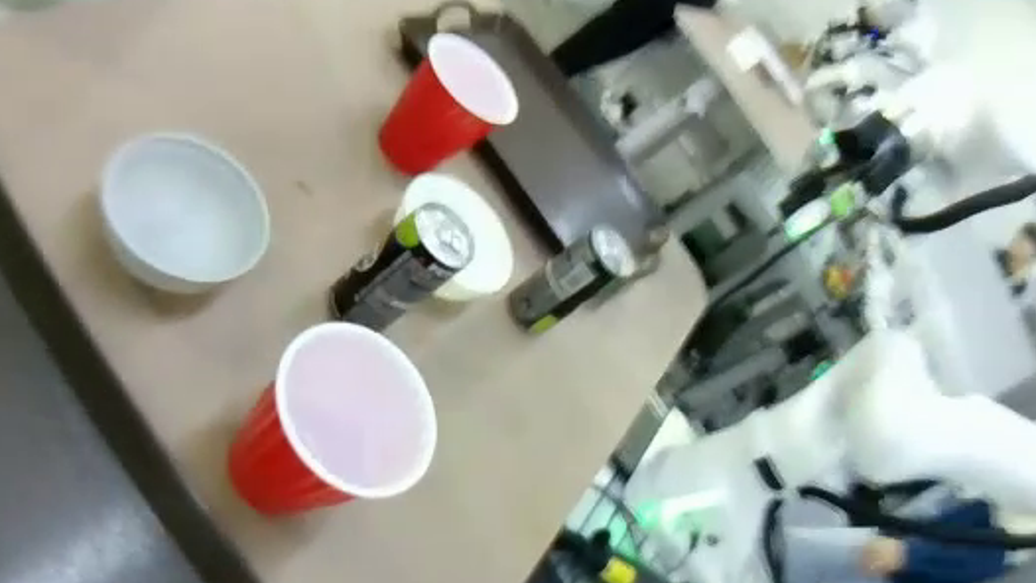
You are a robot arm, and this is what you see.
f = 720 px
(1) How long is the red cup at (457, 97) physically?
Solution: 13 centimetres
(2) For the log: distance between the red cup at (457, 97) and the small white bowl at (182, 205)?
Solution: 24 centimetres
